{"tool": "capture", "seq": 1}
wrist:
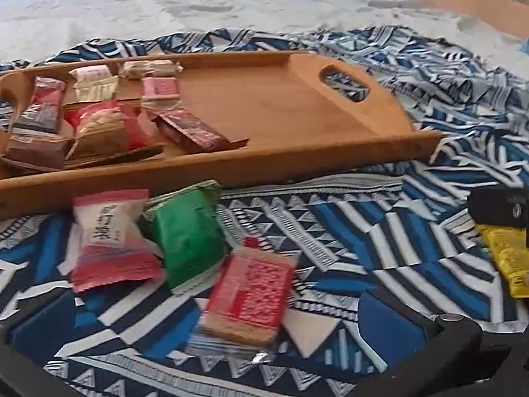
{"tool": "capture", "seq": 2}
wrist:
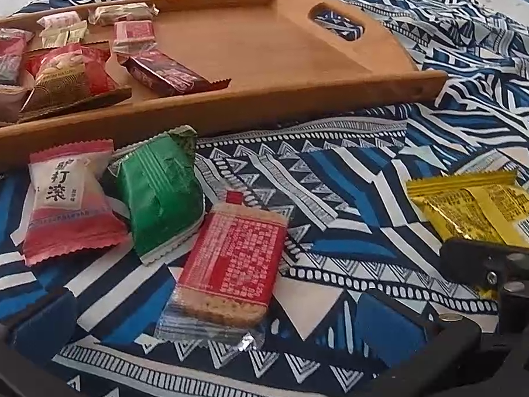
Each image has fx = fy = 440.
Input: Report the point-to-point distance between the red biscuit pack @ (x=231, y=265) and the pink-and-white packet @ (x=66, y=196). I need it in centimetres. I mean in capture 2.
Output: 7.6 cm
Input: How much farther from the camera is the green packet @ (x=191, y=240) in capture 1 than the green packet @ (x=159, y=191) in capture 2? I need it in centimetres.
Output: 3.7 cm
